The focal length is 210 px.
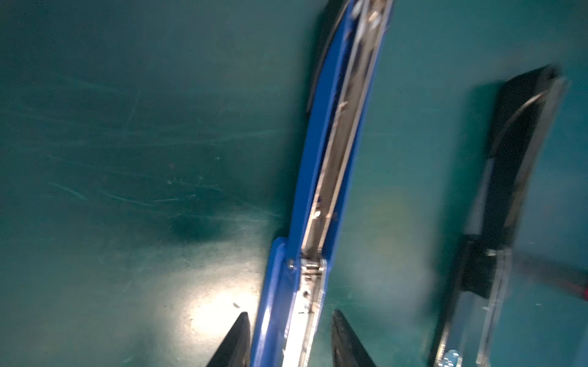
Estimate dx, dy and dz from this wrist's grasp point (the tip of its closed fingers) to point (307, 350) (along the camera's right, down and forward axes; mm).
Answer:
(11, 32, 24)

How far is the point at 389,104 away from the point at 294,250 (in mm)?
114

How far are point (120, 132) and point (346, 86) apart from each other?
4.32 inches

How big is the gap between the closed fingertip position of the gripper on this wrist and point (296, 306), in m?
0.021

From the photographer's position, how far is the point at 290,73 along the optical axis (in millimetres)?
117

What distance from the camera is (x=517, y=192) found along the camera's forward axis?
0.171 meters

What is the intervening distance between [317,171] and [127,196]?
0.315ft

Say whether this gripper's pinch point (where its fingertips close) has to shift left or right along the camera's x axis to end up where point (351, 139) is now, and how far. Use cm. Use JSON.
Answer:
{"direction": "right", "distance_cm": 3.3}

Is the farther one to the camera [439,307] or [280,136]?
[439,307]

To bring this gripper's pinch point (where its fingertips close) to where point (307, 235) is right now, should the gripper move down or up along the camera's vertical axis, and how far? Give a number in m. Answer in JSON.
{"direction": "up", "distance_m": 0.032}

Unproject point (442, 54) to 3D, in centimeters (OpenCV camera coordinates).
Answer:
(11.1, -9.8, 15.0)

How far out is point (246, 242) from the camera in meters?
0.128

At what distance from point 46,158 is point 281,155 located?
0.107 metres

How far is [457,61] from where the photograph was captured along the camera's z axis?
0.511 feet

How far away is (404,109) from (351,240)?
0.321 feet

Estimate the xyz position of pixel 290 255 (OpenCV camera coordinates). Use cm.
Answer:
(0.0, 3.1, 11.7)

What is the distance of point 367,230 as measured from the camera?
160 mm

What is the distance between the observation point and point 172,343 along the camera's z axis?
12.5 cm

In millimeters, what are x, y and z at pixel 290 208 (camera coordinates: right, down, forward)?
(0, 7, 134)

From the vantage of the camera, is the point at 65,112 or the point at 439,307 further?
the point at 439,307

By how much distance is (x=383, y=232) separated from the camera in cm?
16.6

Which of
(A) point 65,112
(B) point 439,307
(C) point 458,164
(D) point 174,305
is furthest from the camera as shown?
(B) point 439,307

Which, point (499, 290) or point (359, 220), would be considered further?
point (499, 290)

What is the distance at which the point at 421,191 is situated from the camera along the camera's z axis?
17.2cm

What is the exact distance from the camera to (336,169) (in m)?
0.110

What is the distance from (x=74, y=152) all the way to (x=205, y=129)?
0.056 meters

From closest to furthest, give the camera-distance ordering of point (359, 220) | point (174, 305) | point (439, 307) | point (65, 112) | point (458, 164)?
1. point (65, 112)
2. point (174, 305)
3. point (359, 220)
4. point (458, 164)
5. point (439, 307)
